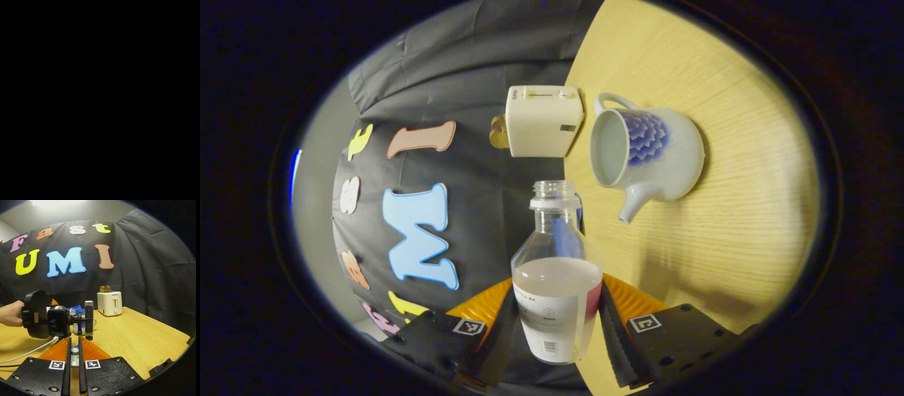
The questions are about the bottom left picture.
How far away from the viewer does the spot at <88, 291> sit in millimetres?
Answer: 722 millimetres
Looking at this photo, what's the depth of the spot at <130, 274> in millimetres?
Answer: 768 millimetres
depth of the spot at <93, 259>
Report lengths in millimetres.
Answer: 723 millimetres
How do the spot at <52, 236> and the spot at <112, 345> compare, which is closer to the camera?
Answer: the spot at <112, 345>
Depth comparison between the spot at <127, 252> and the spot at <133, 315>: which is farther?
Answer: the spot at <127, 252>
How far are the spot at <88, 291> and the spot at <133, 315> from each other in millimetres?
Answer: 415 millimetres
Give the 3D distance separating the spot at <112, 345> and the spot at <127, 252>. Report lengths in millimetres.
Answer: 913 millimetres
